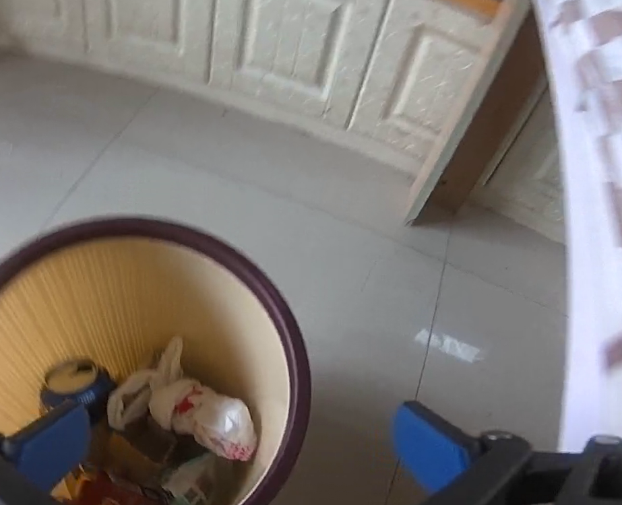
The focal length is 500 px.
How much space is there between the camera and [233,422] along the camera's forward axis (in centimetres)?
38.4

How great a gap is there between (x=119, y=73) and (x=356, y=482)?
1112 millimetres

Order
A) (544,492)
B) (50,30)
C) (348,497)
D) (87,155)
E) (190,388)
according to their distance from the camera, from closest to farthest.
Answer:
(544,492) < (190,388) < (348,497) < (87,155) < (50,30)

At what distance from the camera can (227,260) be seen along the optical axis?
13.90 inches

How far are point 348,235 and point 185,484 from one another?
0.714 m

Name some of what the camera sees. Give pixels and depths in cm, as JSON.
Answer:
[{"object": "crumpled white plastic bag", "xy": [215, 415], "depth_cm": 40.1}, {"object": "dented blue can", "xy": [76, 382], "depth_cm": 39.7}]

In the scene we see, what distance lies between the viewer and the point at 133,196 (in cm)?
98.5

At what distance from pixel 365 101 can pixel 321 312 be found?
1.556 ft

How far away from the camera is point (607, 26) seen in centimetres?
22.9

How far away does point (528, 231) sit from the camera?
1174mm

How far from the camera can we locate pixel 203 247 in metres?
0.357

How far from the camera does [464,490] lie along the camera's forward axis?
71mm

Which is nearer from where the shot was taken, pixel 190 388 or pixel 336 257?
pixel 190 388

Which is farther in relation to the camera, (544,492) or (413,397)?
(413,397)

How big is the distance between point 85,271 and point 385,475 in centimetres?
62.3

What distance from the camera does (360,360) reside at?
88.6 cm

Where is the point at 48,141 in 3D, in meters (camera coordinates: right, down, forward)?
(-0.596, -0.266, 1.025)

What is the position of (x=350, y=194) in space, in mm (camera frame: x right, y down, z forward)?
(88, -129, 1109)
